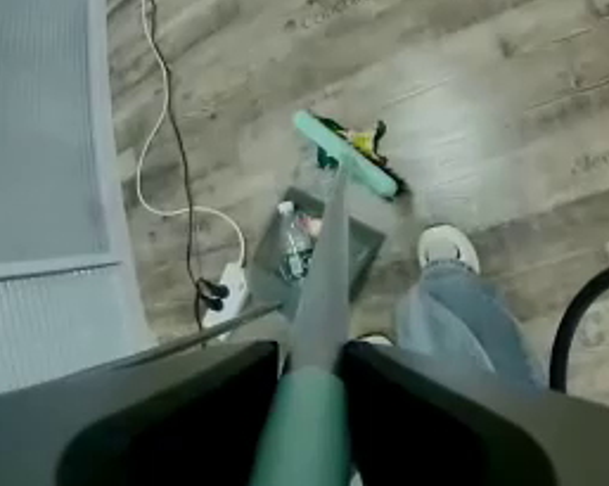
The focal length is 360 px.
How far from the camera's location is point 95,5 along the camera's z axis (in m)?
1.072

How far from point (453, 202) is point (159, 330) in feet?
2.972

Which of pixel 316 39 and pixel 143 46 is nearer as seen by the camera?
pixel 316 39

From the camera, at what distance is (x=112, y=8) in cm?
108.0

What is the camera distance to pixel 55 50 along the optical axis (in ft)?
3.056

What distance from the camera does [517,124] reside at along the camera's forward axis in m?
0.585

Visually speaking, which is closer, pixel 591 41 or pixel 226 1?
pixel 591 41

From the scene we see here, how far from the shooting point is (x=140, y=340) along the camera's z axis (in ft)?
3.517

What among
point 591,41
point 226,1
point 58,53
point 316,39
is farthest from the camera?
point 58,53

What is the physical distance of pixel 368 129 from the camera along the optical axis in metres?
0.718

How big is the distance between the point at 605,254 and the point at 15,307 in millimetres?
1298

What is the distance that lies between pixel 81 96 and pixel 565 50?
1354 mm

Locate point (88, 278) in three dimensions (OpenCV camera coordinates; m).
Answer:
(-0.628, 0.122, 0.979)

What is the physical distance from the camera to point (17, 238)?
0.801 metres

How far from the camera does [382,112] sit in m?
0.699

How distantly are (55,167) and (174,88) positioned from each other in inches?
16.71

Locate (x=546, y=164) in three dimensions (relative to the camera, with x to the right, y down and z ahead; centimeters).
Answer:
(44.8, -13.0, 57.2)
